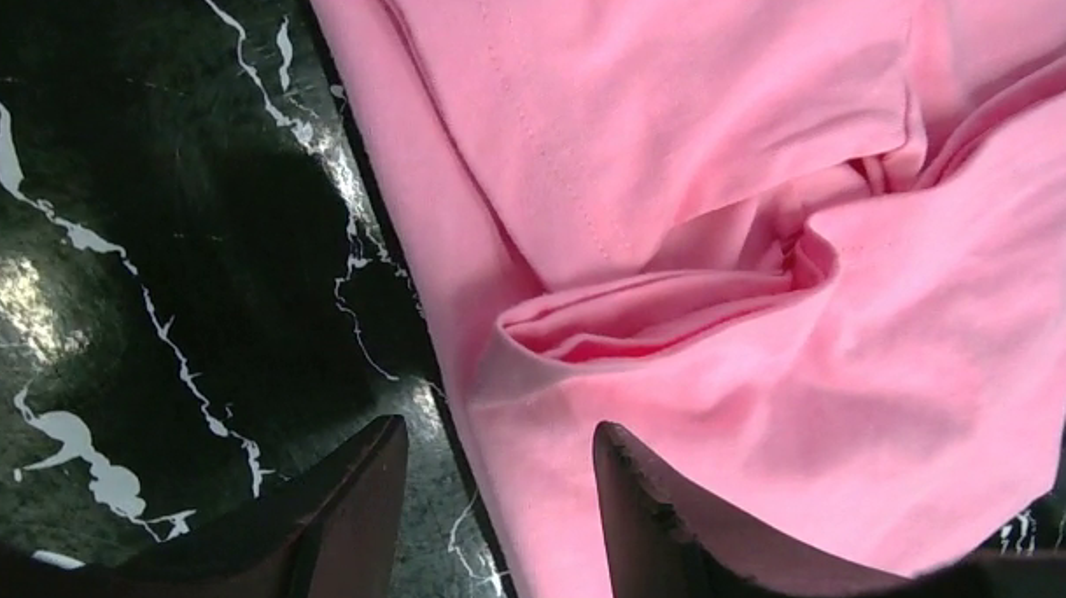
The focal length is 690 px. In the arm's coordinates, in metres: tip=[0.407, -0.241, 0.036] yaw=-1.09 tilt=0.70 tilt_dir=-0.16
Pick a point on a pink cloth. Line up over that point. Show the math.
Pink cloth: pixel (725, 182)
Spot straight below the gripper: (482, 423)
Gap right in the picture ≈ 0.061 m
Gap up in the picture ≈ 0.053 m
Picture right, in the arm's axes = (cos(yaw), sin(yaw)) = (cos(-1.09), sin(-1.09)) = (0.462, -0.887)
Picture up, in the arm's axes = (-sin(yaw), cos(yaw)) = (0.887, 0.462)
Move = gap right × picture right + gap up × picture up = 0.061 × (0.462, -0.887) + 0.053 × (0.887, 0.462) = (0.075, -0.030) m
Goal = tip + move = (0.407, -0.241) + (0.075, -0.030) = (0.482, -0.271) m
Length of the move = √(0.075² + (-0.030)²) = 0.081 m
Lined up to begin with (within 0.02 m)? 0.081 ≥ 0.02, so no
